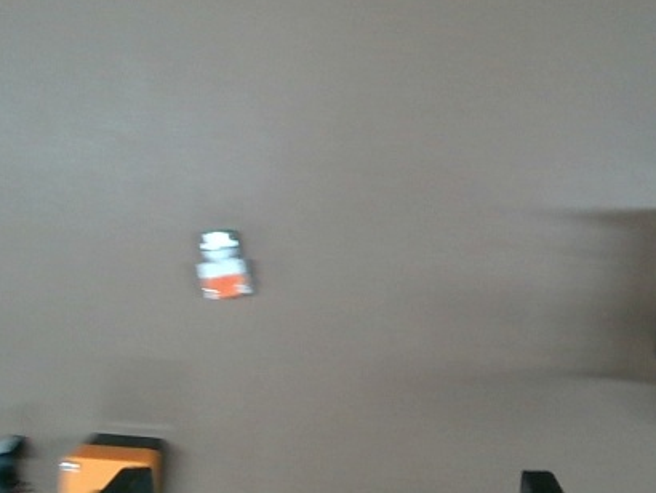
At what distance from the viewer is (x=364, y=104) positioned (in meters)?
0.603

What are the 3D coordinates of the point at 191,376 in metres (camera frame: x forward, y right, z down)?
(0.618, -0.134, 0.129)

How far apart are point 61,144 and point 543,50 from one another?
0.471m

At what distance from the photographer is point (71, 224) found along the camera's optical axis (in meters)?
0.610

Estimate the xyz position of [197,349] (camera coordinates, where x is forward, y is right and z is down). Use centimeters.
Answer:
(61.7, -12.7, 10.2)

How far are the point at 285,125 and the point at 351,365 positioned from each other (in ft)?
0.798

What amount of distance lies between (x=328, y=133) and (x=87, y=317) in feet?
0.963

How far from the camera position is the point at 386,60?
0.601 m

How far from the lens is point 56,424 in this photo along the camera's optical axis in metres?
0.621

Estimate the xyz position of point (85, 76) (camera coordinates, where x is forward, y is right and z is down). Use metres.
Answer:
(0.603, -0.225, -0.159)

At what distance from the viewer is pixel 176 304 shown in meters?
0.614

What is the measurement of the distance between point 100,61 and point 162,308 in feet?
0.783

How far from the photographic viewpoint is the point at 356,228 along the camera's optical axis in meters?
0.610

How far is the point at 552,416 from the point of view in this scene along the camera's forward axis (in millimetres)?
618

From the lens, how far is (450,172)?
60.6 cm

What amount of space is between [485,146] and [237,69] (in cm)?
25.0

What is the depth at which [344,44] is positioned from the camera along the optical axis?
0.600 metres

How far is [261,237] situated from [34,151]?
0.742 ft
